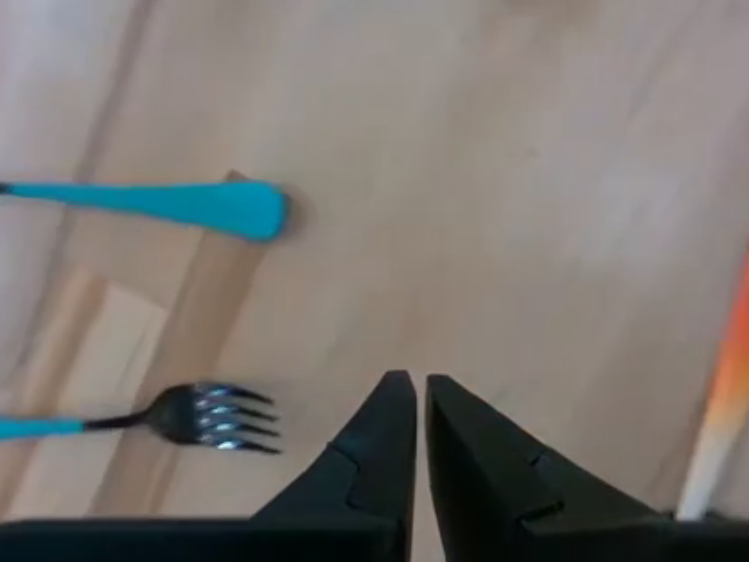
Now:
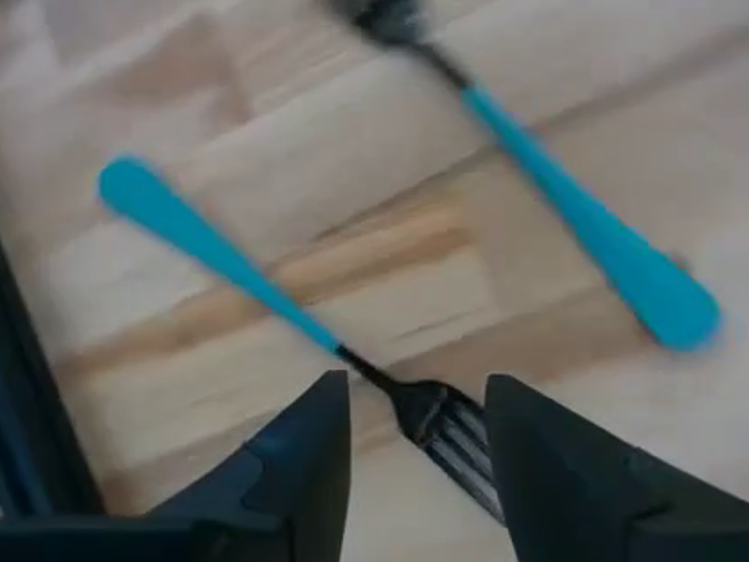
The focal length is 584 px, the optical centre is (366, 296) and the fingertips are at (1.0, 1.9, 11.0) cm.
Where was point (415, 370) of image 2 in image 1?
[148, 395]
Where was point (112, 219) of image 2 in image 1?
out of view
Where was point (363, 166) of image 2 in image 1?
[7, 291]
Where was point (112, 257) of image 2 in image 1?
out of view
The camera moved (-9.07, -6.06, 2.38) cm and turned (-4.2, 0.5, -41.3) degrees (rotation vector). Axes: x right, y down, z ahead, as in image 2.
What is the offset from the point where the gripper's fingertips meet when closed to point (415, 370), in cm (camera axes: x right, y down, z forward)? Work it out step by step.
Match in image 1: (148, 395)
Lens distortion: small
Without the rotation = (148, 395) rotated by (4.2, -0.5, 41.3) degrees = (146, 185)
Shift in x = 146 - 415 = -269 px
Pixels from centre = 146 - 366 = -220 px
Depth = (focal length · move right - pixels from centre · move ahead) / shift = (584 · (-9.07) - (-220) · 2.38) / (-269) = (-5296.88 - (-523.6)) / (-269) = -4773.28 / (-269) = 17.7 cm
Right of the camera = (x - centre x) · depth / focal length = (415 - 366) · 17.7 / 584 = 1.5 cm
Down from the camera = (y - centre y) · depth / focal length = (370 - 296) · 17.7 / 584 = 2.2 cm
Offset = (right, down, depth) - fingertips = (1.5, 2.2, 17.7) - (1.0, 1.9, 11.0) = (0.5, 0.3, 6.7) cm
Between the fingers? no
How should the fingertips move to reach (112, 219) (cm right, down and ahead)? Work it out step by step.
Match in image 1: out of view, so can't triangulate
Depth ≈ 19.5 cm
Right of the camera = (x - centre x) · depth / focal length = (112 - 366) · 19.5 / 584 = -8.5 cm
Down from the camera = (y - centre y) · depth / focal length = (219 - 296) · 19.5 / 584 = -2.6 cm
Offset = (right, down, depth) - fingertips = (-8.5, -2.6, 19.5) - (1.0, 1.9, 11.0) = (-9.5, -4.5, 8.5) cm
Between the fingers? no
